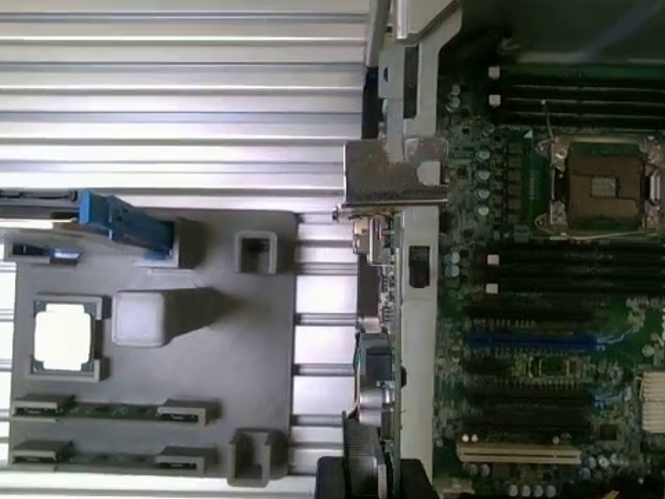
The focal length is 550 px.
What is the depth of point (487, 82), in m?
0.401
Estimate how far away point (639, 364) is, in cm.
40.0
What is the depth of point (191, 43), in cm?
42.8
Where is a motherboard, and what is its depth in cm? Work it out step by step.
Location: (606, 323)
Opposite edges: (604, 68), (604, 481)
Apparent size = 481 - 68 = 413 px
True size ≈ 30.8 cm
Distance from the camera = focal length * true size / apparent size = 550 * 30.8 / 413 = 41.0 cm
